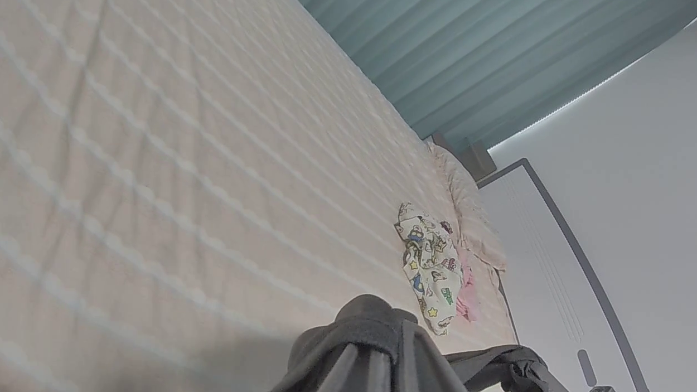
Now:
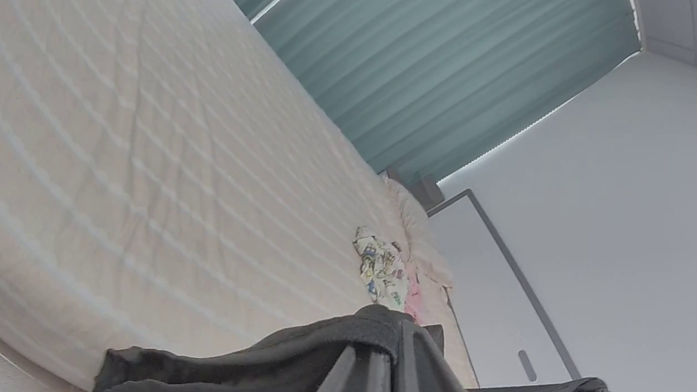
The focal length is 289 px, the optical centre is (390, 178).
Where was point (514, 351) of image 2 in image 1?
[573, 350]
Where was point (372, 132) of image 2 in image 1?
[416, 93]
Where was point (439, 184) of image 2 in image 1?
[490, 151]
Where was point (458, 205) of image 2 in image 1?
[512, 176]
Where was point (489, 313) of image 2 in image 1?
[545, 303]
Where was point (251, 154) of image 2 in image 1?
[260, 115]
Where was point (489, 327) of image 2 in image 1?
[545, 319]
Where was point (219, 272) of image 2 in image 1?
[196, 290]
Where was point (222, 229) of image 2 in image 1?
[205, 223]
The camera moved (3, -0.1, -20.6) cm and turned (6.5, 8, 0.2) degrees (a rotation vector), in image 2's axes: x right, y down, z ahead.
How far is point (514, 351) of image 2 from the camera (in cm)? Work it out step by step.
Same point in image 1: (573, 350)
Lens distortion: too large to triangulate
Estimated depth ≈ 116.1 cm
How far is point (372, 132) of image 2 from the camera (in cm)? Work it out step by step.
Same point in image 1: (416, 93)
Lens distortion: small
Corrected for the turn = (416, 93) rotated by (-6.5, -8, -0.2) degrees = (375, 128)
Disparity in y = 128 - 132 = -4 px, too small to triangulate
Estimated depth ≈ 209.5 cm
